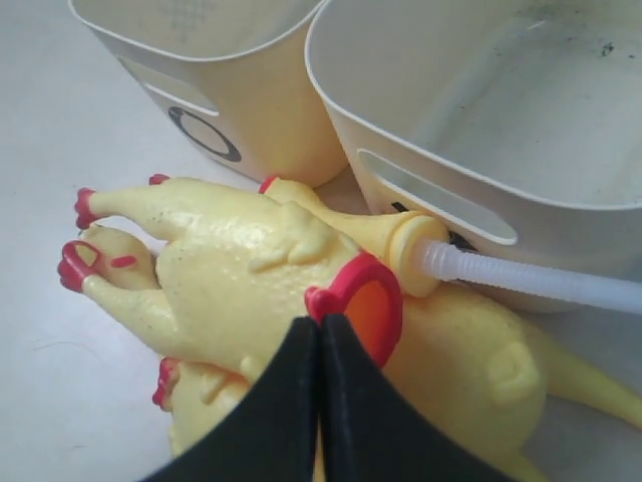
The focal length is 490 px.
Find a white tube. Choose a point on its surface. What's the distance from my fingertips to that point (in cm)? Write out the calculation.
Where the fingertips would meet: pixel (317, 351), depth: about 12.0 cm
White tube: pixel (444, 263), depth: about 21.9 cm
Ahead = object depth - fingertip depth = 21.9 - 12.0 = 9.9 cm
Right of the fingertips: about 5.6 cm
Down from the fingertips: about -1.3 cm
Total distance = sqrt(ahead^2 + right^2 + down^2) = sqrt(9.9^2 + 5.6^2 + (-1.3)^2) = 11.4 cm
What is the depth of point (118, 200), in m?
0.260
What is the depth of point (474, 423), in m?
0.209
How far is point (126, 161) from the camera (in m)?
0.428
